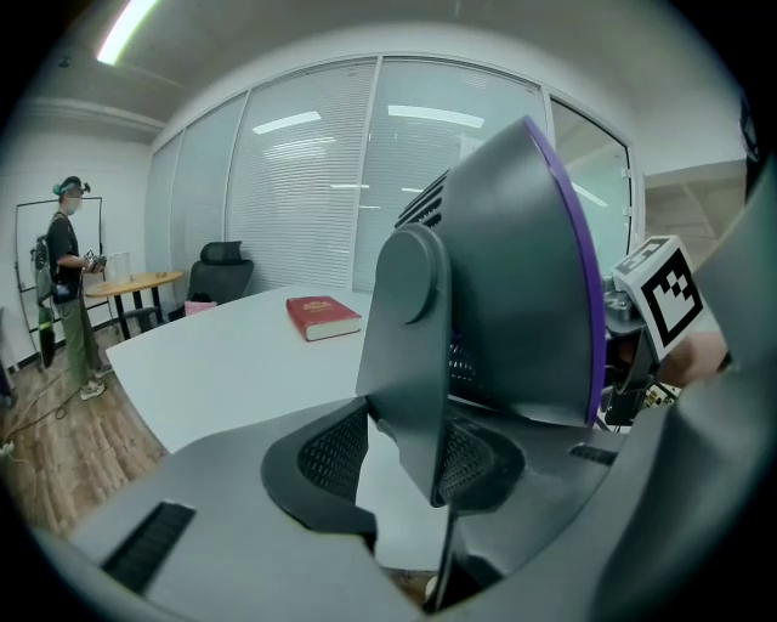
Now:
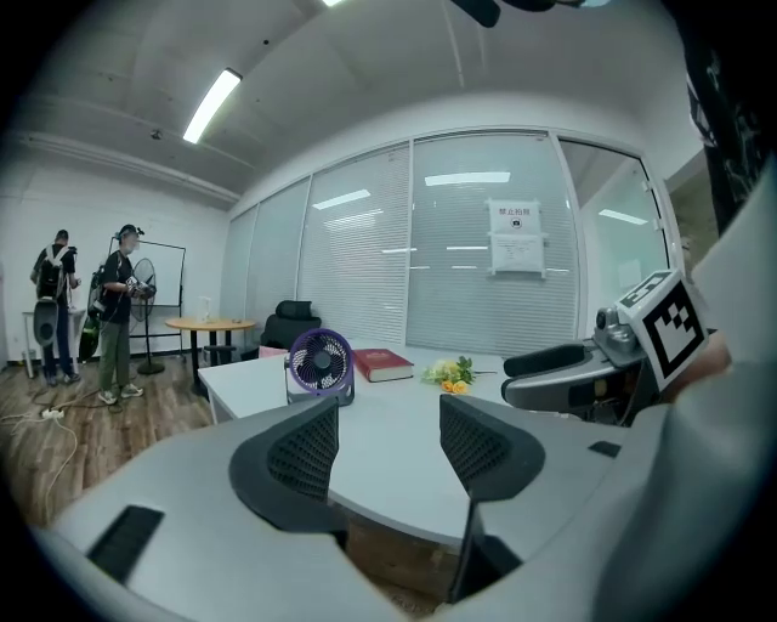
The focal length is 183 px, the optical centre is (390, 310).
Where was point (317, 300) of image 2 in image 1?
[249, 240]
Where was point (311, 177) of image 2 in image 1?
[248, 93]
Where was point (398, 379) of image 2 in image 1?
[341, 335]
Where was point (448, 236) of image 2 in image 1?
[408, 171]
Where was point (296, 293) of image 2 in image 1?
[224, 232]
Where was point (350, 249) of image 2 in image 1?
[289, 178]
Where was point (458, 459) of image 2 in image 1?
on the gripper
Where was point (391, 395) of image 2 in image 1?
[333, 358]
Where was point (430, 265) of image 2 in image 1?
[382, 206]
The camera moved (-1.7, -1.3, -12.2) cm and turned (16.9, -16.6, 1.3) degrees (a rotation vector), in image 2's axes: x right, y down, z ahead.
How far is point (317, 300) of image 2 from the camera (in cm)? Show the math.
Match in image 1: (249, 240)
Lens distortion: too large to triangulate
Depth by eye ≈ 153.9 cm
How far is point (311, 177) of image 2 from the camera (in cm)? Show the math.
Match in image 1: (248, 93)
Lens distortion: too large to triangulate
Depth by eye ≈ 162.7 cm
